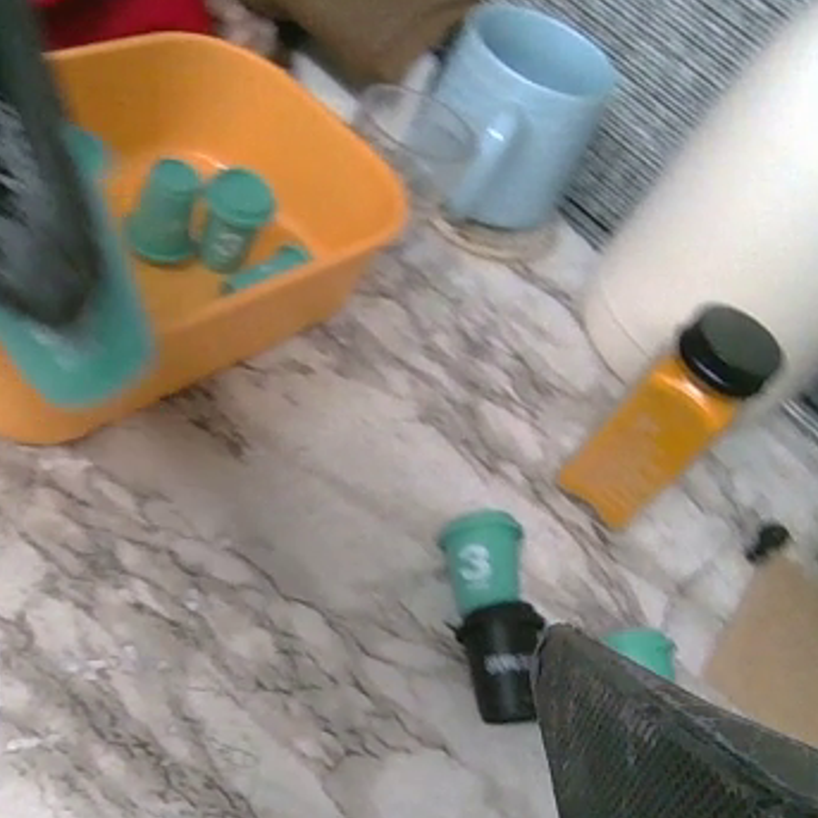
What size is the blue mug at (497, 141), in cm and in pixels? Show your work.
Actual size ≈ 13.2 cm
Edge pixels: (460, 217), (559, 19)
Size in pixels = √((559 - 460)² + (217 - 19)²) = 221 px
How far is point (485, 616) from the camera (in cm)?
37.0
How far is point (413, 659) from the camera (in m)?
0.382
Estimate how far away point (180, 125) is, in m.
0.495
